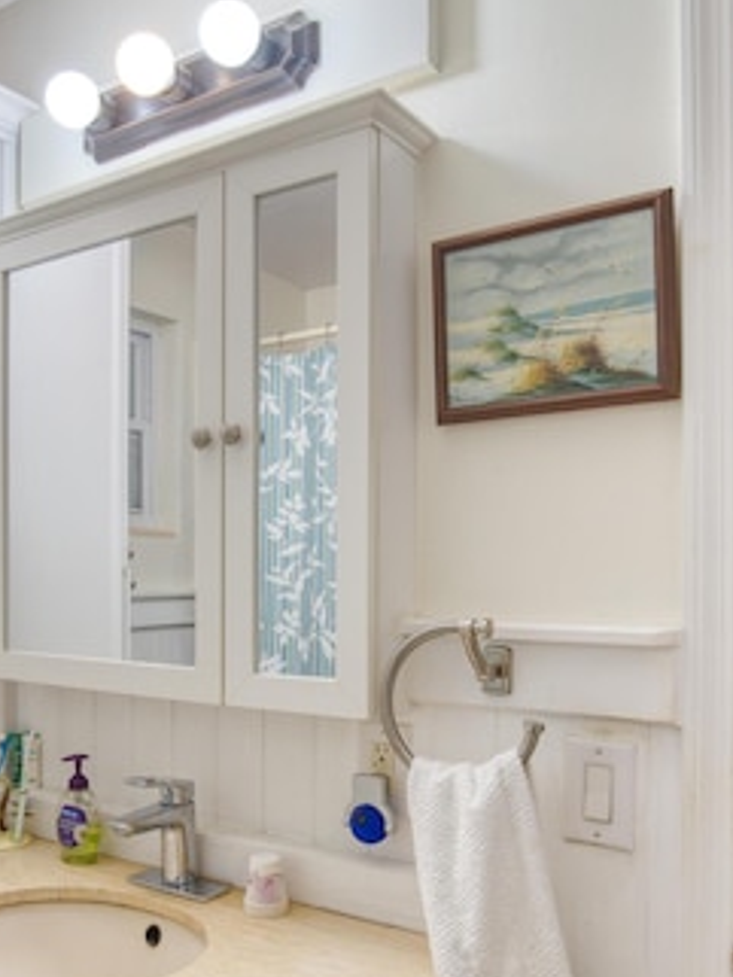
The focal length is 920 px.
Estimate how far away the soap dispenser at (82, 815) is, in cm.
153.7
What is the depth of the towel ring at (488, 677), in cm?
116.7
